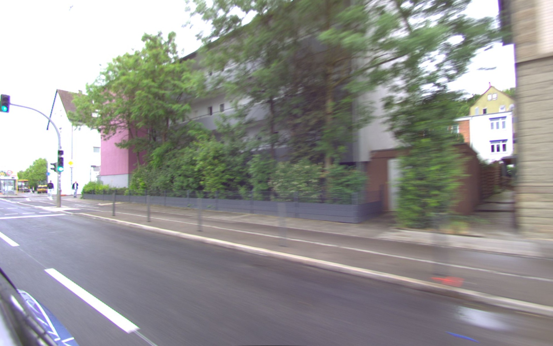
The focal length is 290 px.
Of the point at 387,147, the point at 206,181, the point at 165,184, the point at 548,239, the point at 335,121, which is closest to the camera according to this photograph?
the point at 548,239

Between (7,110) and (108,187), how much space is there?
940cm

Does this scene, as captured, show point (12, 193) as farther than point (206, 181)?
Yes

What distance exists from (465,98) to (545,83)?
68.6 inches

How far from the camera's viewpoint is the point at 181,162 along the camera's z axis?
652 inches

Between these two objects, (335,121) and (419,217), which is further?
(335,121)

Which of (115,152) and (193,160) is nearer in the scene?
(193,160)

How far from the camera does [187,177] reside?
17103mm

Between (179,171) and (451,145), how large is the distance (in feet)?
46.3

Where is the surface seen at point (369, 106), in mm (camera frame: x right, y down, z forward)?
(4319, -2804, 12723)

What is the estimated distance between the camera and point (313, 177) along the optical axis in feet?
36.4

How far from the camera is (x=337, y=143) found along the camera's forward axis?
1172cm

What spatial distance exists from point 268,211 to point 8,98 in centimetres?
1640

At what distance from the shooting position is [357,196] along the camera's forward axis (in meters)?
10.3

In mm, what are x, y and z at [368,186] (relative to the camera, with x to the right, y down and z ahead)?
(3585, 508, 10653)

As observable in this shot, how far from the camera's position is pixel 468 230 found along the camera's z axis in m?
7.79

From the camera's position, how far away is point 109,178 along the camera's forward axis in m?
26.1

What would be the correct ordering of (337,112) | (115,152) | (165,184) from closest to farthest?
1. (337,112)
2. (165,184)
3. (115,152)

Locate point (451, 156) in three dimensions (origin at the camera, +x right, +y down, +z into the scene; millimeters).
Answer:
(4981, -408, 7969)

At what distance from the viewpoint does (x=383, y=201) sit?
39.6 feet

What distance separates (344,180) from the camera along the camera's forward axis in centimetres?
1012

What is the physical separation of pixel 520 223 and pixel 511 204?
16.4ft

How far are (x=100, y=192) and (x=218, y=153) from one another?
16400mm
